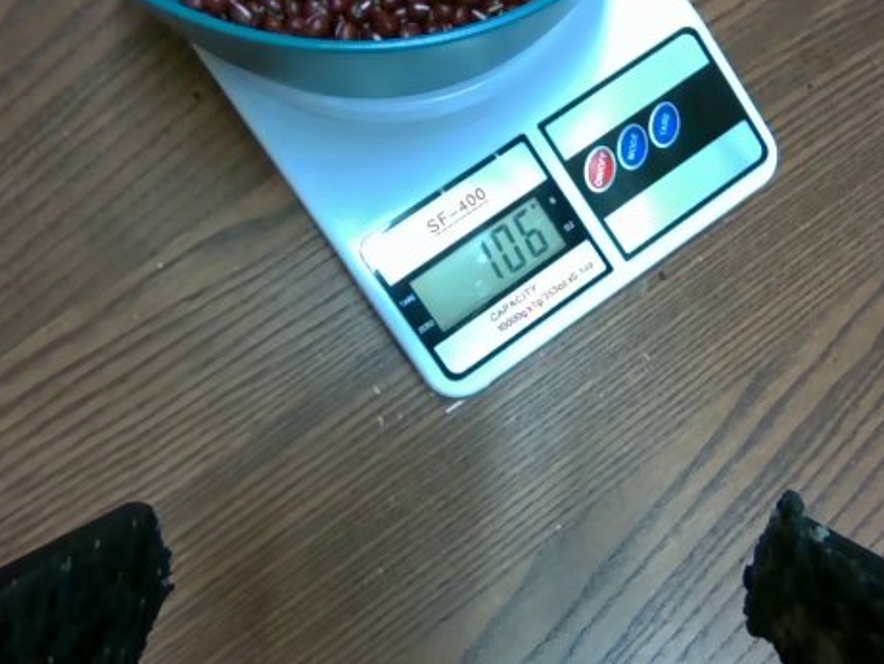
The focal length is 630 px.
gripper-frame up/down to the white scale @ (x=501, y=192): up 2 cm
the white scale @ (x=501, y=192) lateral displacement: right 1 cm
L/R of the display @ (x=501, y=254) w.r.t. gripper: right
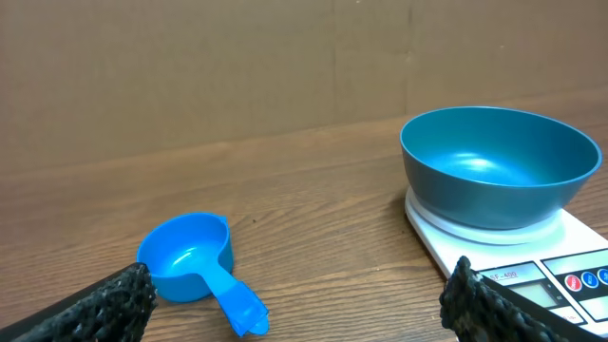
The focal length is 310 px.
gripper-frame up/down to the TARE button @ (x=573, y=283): down 12 cm
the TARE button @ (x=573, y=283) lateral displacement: right 22 cm
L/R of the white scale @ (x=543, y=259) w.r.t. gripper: right
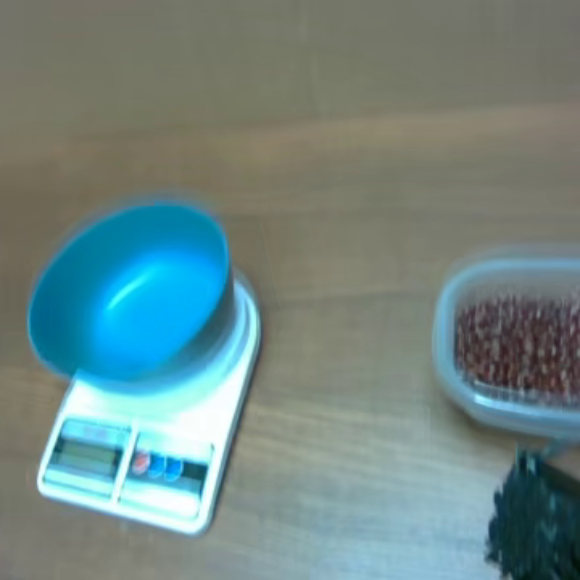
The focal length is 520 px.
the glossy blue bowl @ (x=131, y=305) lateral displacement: left 11 cm
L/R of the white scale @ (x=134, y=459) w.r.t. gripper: left
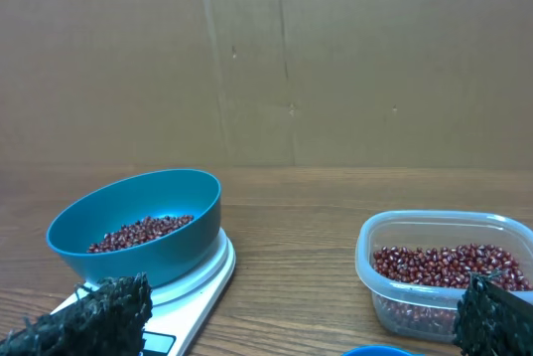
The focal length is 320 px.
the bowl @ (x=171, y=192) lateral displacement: left 18 cm
